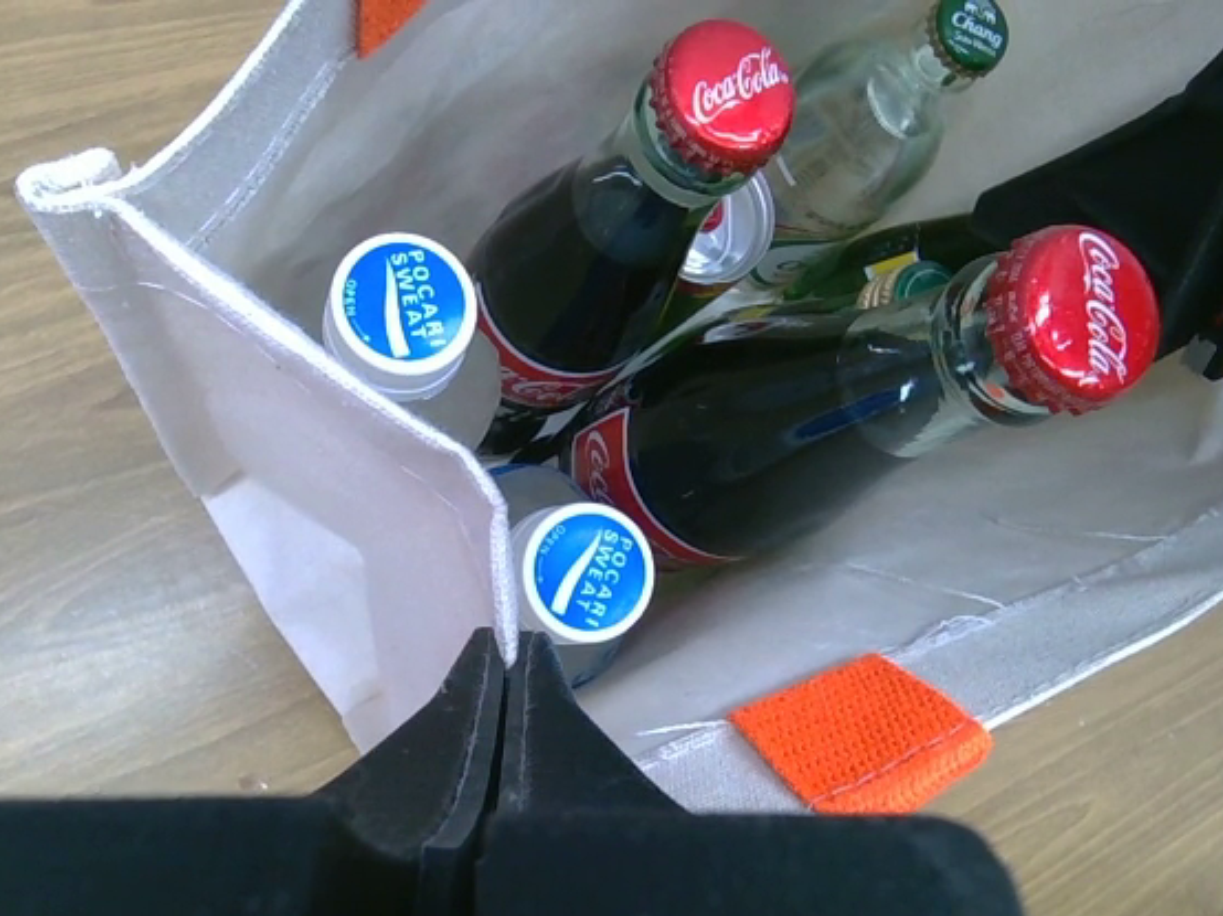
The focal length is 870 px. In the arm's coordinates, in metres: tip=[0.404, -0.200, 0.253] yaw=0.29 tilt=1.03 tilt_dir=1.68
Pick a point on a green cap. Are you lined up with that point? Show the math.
Green cap: pixel (974, 43)
Going straight down, the gripper lands at: (383, 649)
Offset right in the image ≈ 0.161 m
Offset up in the image ≈ 0.188 m
Image right, in the arm's axes = (cos(yaw), sin(yaw)) = (cos(0.29), sin(0.29)) = (0.958, 0.286)
Image up, in the arm's axes = (-sin(yaw), cos(yaw)) = (-0.286, 0.958)
Move = offset right × image right + offset up × image up = 0.161 × (0.958, 0.286) + 0.188 × (-0.286, 0.958) = (0.100, 0.226) m
Target = tip + move = (0.404, -0.200) + (0.100, 0.226) = (0.504, 0.026) m
Length of the move = √(0.100² + 0.226²) = 0.247 m
Lined up (within 0.02 m)? 0.247 ≥ 0.02, so no
